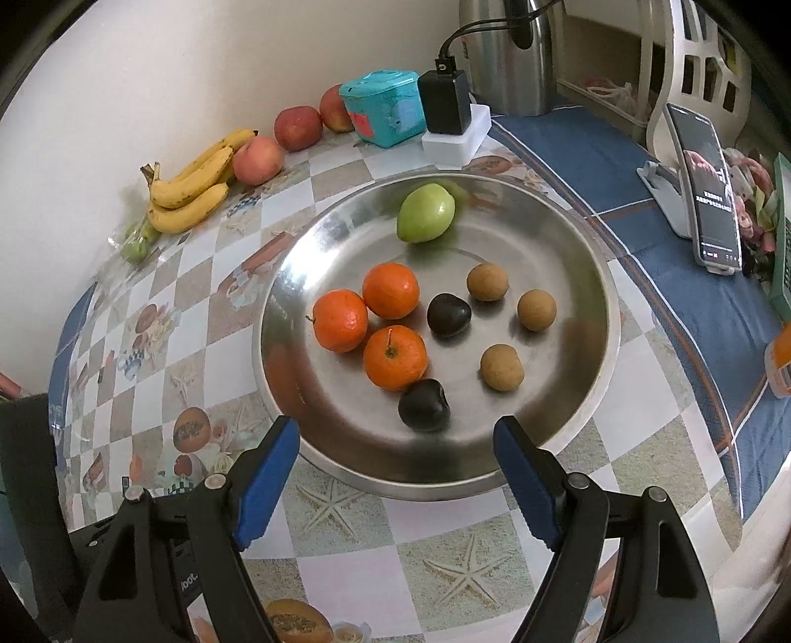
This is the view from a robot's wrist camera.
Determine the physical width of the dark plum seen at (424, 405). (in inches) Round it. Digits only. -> 1
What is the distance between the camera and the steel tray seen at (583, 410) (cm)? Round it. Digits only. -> 12
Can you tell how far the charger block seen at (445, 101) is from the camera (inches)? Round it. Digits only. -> 8
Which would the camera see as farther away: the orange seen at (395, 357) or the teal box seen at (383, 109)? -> teal box
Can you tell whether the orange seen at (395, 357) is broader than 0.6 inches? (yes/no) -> Yes.
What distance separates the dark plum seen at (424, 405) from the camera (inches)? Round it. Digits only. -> 6
